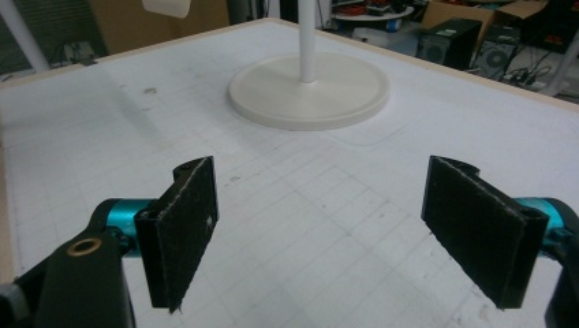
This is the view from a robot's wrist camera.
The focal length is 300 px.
How far into the scene is pixel [223, 163], counting from the camera? No need to be exact. Reply in plain English.
Estimated at 28 cm.

How far into the scene is pixel [254, 305], counting from the camera? No need to be exact. Reply in plain English.
Estimated at 18 cm.

How far into the scene is pixel [387, 30], counting from the camera? No need to be exact. Reply in plain English.
Estimated at 253 cm.

How far into the scene is pixel [348, 69], counting from the camera? No need to be exact. Reply in plain English.
Estimated at 41 cm.

How far into the scene is pixel [17, 85], counting from the camera? No need to be exact. Reply in plain English.
Estimated at 45 cm.

How far into the scene is pixel [116, 223], counting from the camera? No need to be exact. Reply in plain English.
Estimated at 7 cm.

How far off is pixel [122, 217] from whoever took this picture? No need to be exact. Reply in plain English.
7 cm, roughly.

